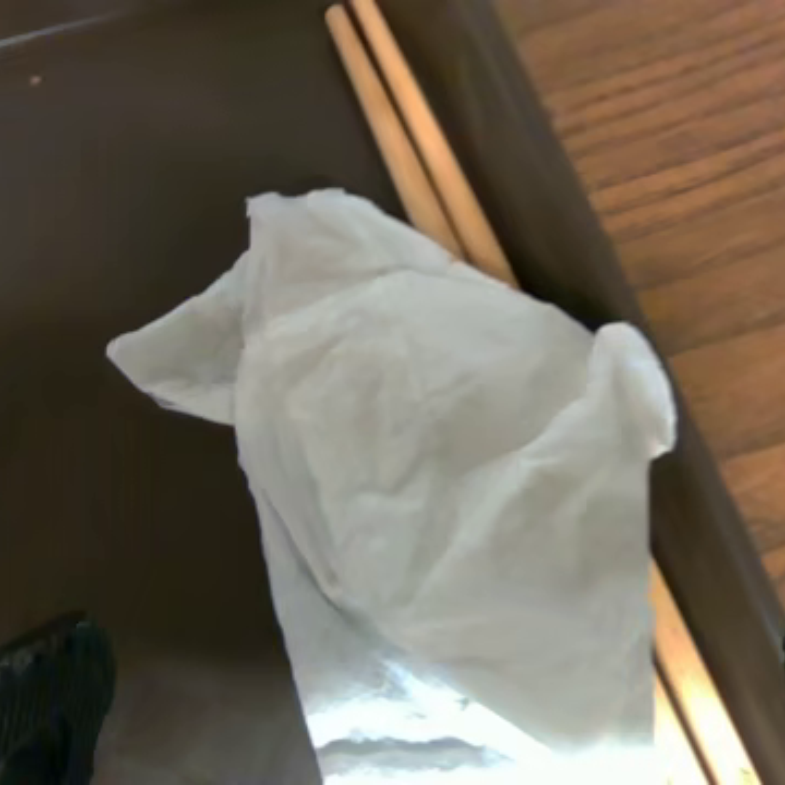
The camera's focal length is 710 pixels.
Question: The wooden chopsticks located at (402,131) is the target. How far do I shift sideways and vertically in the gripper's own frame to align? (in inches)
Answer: Left by 0.4 in and up by 2.2 in

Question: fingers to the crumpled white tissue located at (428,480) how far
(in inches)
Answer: 1.0 in

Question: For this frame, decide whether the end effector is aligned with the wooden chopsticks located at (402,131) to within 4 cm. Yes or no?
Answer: No

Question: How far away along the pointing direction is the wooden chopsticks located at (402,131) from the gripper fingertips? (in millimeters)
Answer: 76 mm

